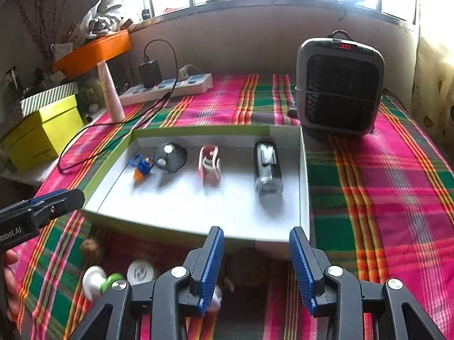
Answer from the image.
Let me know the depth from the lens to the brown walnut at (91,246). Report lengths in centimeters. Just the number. 14.3
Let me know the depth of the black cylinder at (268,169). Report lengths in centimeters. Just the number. 20.4
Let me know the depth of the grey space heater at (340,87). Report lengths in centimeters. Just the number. 22.2
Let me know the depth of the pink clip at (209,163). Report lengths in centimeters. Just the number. 22.4
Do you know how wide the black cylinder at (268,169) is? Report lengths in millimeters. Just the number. 26
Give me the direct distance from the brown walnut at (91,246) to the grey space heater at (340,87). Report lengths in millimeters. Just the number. 328
